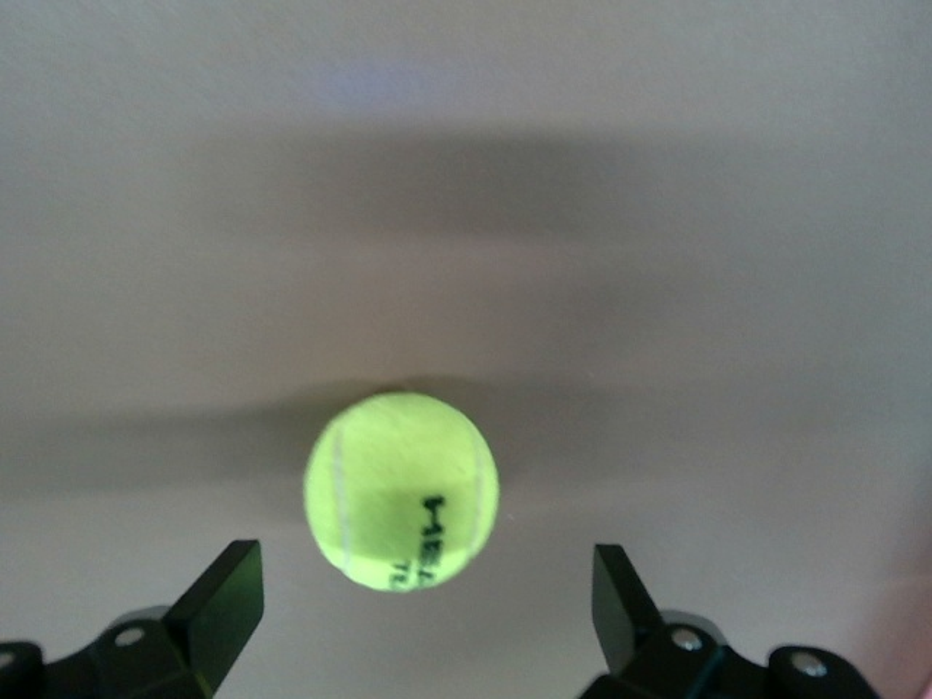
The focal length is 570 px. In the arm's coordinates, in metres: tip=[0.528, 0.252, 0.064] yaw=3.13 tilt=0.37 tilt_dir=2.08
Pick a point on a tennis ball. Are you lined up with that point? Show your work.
Tennis ball: pixel (401, 490)
Spot straight below the gripper: (427, 530)
Error right in the picture ~ -0.007 m
Error up in the picture ~ 0.014 m
Picture right, in the arm's axes = (cos(yaw), sin(yaw)) = (cos(3.13), sin(3.13)) = (-1.000, 0.012)
Picture up, in the arm's axes = (-sin(yaw), cos(yaw)) = (-0.012, -1.000)
Move = error right * picture right + error up * picture up = -0.007 * (-1.000, 0.012) + 0.014 * (-0.012, -1.000) = (0.007, -0.014) m
New position = tip + move = (0.528, 0.252) + (0.007, -0.014) = (0.535, 0.238) m
Length of the move = sqrt(0.007**2 + (-0.014)**2) = 0.016 m
Lined up (within 0.02 m)? 0.016 < 0.02, so yes
